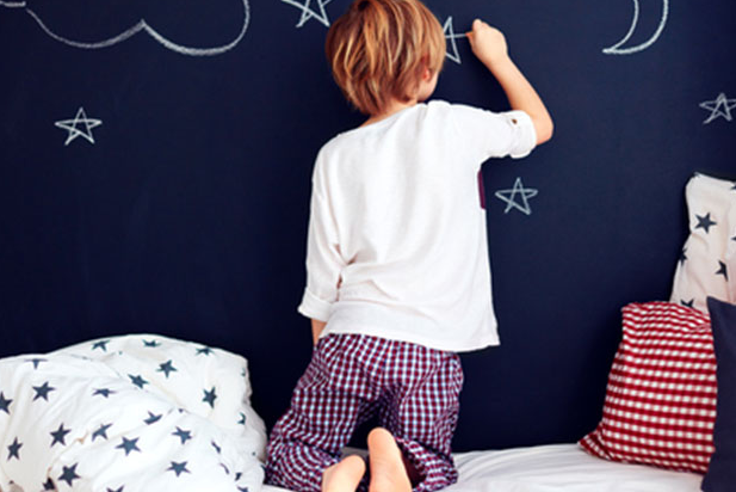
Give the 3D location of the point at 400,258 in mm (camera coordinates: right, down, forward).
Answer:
(62, 24, 1585)

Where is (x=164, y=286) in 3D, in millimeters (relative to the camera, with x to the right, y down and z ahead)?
(-479, 94, 1928)

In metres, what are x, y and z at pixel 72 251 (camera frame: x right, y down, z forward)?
(-0.70, 0.01, 1.95)

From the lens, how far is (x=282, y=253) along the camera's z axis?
1888mm

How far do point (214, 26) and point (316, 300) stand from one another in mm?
685

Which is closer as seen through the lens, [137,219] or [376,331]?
[376,331]

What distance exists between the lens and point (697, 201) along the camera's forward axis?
173 cm

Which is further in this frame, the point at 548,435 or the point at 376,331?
the point at 548,435

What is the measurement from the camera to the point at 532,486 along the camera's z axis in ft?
4.85

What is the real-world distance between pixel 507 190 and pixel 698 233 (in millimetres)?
405

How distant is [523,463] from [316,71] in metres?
0.95

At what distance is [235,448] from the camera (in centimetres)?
159

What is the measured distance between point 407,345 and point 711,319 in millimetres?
537

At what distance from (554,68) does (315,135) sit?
55 cm

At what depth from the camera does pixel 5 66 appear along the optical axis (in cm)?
193

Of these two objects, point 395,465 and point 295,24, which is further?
point 295,24

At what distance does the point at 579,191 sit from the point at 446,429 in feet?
1.94

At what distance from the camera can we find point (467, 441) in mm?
1856

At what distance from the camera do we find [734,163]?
1757 mm

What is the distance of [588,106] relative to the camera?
5.83ft

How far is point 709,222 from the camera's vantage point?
5.63 feet
